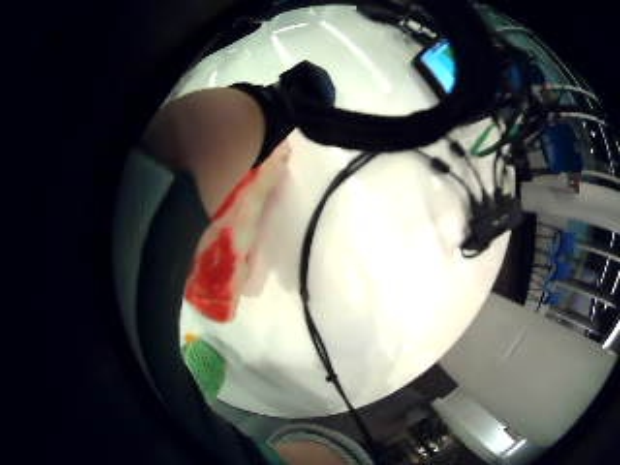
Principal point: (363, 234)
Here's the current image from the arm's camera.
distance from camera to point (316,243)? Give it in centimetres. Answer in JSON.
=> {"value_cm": 14.4}
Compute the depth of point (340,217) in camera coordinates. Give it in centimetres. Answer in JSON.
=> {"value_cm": 15.0}
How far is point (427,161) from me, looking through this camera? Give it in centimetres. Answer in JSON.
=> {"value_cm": 17.6}
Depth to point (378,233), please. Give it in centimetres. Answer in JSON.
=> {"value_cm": 16.4}
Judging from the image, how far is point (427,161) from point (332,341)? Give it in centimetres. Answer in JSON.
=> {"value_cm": 24.9}
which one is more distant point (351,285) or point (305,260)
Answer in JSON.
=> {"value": "point (351,285)"}
